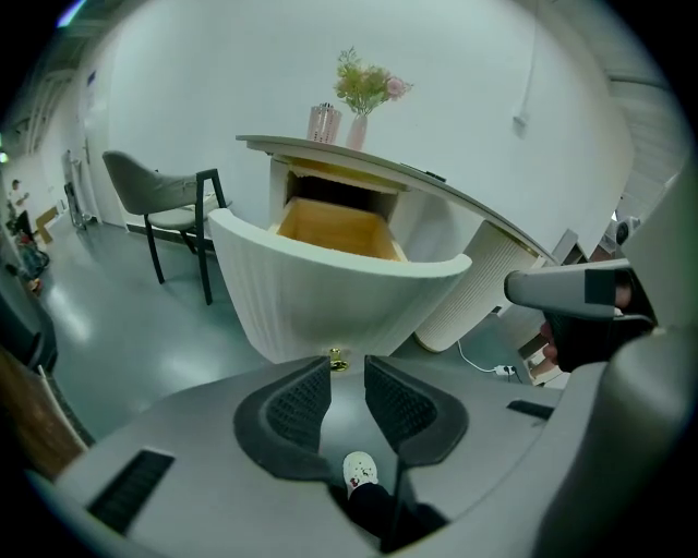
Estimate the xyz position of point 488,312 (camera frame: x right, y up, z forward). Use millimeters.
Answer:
(689, -183, 660)

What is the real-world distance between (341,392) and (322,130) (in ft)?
3.052

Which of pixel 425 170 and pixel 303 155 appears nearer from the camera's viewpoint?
pixel 303 155

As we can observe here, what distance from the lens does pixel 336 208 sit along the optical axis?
0.391 meters

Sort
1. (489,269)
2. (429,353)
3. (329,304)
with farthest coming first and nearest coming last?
(429,353) > (489,269) > (329,304)

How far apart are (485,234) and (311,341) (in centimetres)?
77.0

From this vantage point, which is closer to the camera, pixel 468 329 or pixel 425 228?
pixel 468 329

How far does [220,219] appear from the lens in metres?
0.100

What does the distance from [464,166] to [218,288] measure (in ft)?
5.178

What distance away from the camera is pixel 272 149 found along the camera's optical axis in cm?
21.5

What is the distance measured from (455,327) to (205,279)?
4.328 ft

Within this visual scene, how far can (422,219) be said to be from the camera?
858 mm

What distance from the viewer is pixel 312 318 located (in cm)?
13.2

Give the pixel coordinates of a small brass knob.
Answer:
(336, 359)

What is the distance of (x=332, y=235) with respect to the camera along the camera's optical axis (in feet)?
1.442

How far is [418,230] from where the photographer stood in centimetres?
90.1

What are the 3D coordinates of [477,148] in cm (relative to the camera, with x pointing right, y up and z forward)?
(68.6, 67.6, 61.1)

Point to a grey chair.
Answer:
[164, 201]

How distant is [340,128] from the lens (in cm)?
61.8
